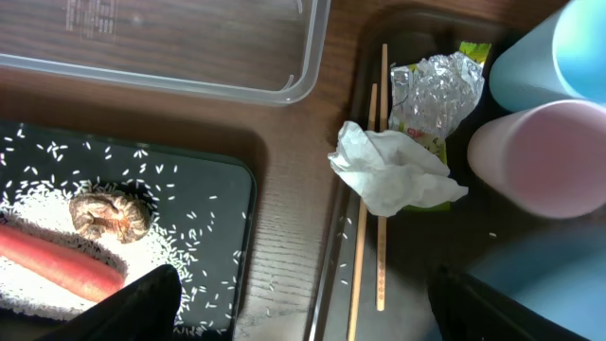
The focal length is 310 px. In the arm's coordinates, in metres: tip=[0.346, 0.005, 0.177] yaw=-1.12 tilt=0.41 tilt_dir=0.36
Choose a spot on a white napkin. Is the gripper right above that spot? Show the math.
White napkin: pixel (394, 173)
Where the gripper would land: (295, 198)
Gap right in the picture ≈ 0.078 m
Gap up in the picture ≈ 0.026 m
Picture right, in the arm's axes = (cos(yaw), sin(yaw)) = (cos(-1.12), sin(-1.12)) = (0.436, -0.900)
Picture up, in the arm's axes = (-sin(yaw), cos(yaw)) = (0.900, 0.436)
Move = gap right × picture right + gap up × picture up = 0.078 × (0.436, -0.900) + 0.026 × (0.900, 0.436) = (0.057, -0.059) m
Goal = tip + move = (0.346, 0.005) + (0.057, -0.059) = (0.403, -0.054) m
Distance to move = √(0.057² + (-0.059)²) = 0.082 m
Lined up (within 0.02 m)? 0.082 ≥ 0.02, so no
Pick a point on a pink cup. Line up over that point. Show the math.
Pink cup: pixel (537, 150)
Where the gripper would land: (295, 198)
Gap right in the picture ≈ 0.155 m
Gap up in the picture ≈ 0.045 m
Picture right, in the arm's axes = (cos(yaw), sin(yaw)) = (cos(-1.12), sin(-1.12)) = (0.436, -0.900)
Picture up, in the arm's axes = (-sin(yaw), cos(yaw)) = (0.900, 0.436)
Move = gap right × picture right + gap up × picture up = 0.155 × (0.436, -0.900) + 0.045 × (0.900, 0.436) = (0.108, -0.120) m
Goal = tip + move = (0.346, 0.005) + (0.108, -0.120) = (0.454, -0.115) m
Distance to move = √(0.108² + (-0.120)²) = 0.161 m
Lined up already (within 0.02 m)? 0.161 ≥ 0.02, so no
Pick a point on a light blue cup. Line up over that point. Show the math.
Light blue cup: pixel (550, 69)
Where the gripper would land: (295, 198)
Gap right in the picture ≈ 0.160 m
Gap up in the picture ≈ 0.096 m
Picture right, in the arm's axes = (cos(yaw), sin(yaw)) = (cos(-1.12), sin(-1.12)) = (0.436, -0.900)
Picture up, in the arm's axes = (-sin(yaw), cos(yaw)) = (0.900, 0.436)
Move = gap right × picture right + gap up × picture up = 0.160 × (0.436, -0.900) + 0.096 × (0.900, 0.436) = (0.156, -0.102) m
Goal = tip + move = (0.346, 0.005) + (0.156, -0.102) = (0.502, -0.097) m
Distance to move = √(0.156² + (-0.102)²) = 0.186 m
Lined up already (within 0.02 m)? 0.186 ≥ 0.02, so no
